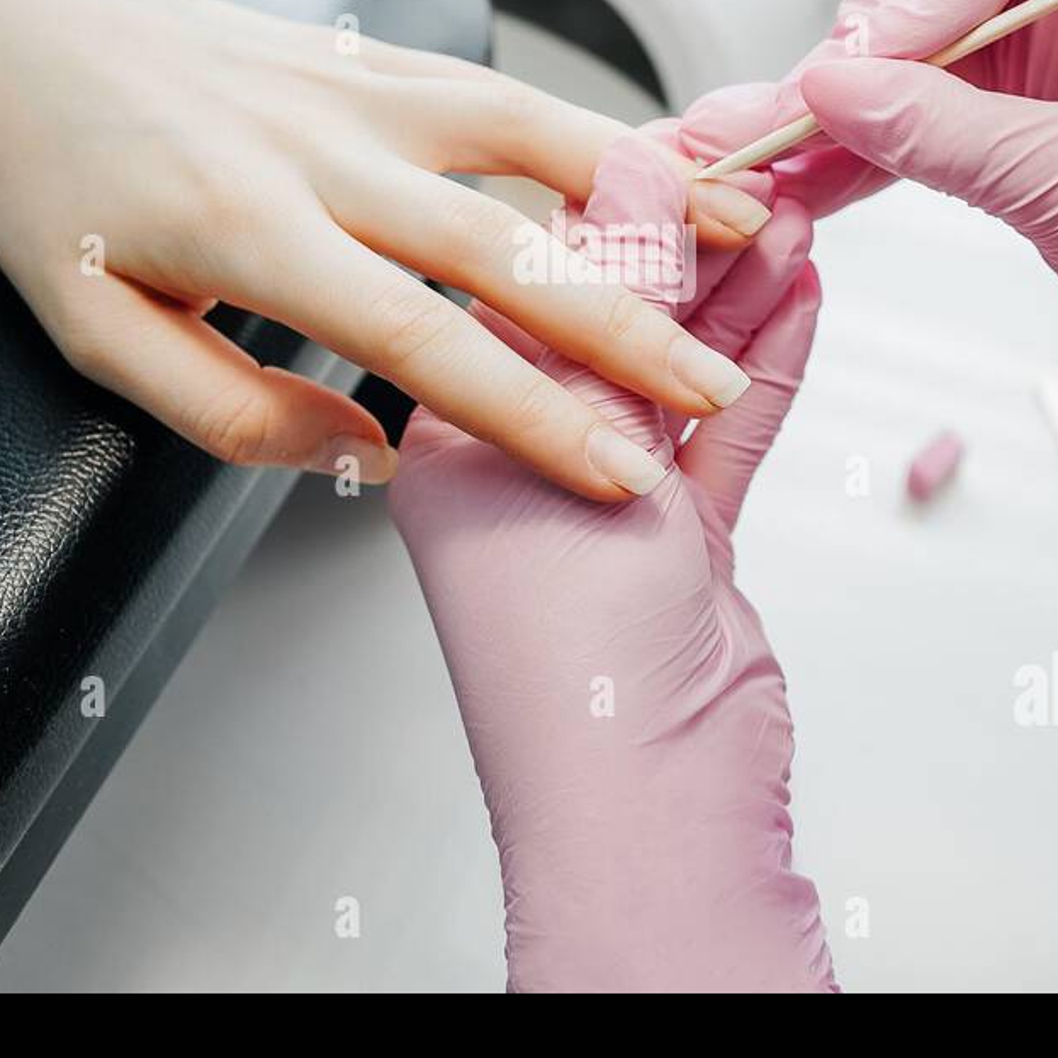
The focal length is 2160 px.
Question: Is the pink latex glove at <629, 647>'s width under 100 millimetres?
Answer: yes

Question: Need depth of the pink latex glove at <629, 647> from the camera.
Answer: The pink latex glove at <629, 647> sits about 0.482 metres away.

